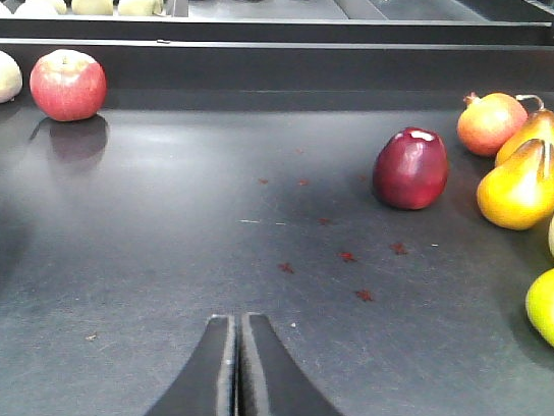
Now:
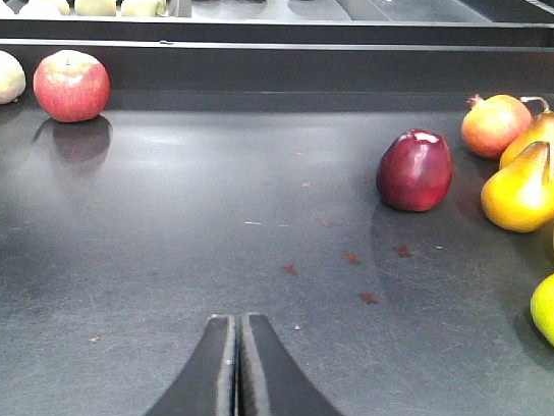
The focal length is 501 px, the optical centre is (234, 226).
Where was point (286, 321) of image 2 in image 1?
[283, 319]
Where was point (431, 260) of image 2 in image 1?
[427, 258]
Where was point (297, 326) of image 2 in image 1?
[294, 324]
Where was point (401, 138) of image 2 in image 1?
[397, 136]
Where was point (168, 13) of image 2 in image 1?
[165, 13]
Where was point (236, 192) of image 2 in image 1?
[233, 190]
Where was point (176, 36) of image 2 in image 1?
[173, 35]
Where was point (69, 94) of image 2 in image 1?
[66, 93]
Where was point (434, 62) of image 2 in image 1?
[430, 61]
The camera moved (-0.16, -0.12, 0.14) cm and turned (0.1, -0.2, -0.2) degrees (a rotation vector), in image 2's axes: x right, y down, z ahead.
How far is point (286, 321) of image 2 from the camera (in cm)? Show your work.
Same point in image 1: (283, 319)
Lens distortion: small
Without the rotation = (283, 319) rotated by (-0.1, 0.2, 0.2) degrees = (284, 320)
Shift in x = 284 − 286 = -2 px, too small to triangulate
Depth by eye ≈ 42.7 cm
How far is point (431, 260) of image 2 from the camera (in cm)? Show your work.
Same point in image 1: (427, 258)
Lens distortion: small
Without the rotation = (427, 258) rotated by (-0.1, 0.2, 0.2) degrees = (429, 260)
Shift in x = 429 − 431 = -2 px, too small to triangulate
Depth by eye ≈ 49.9 cm
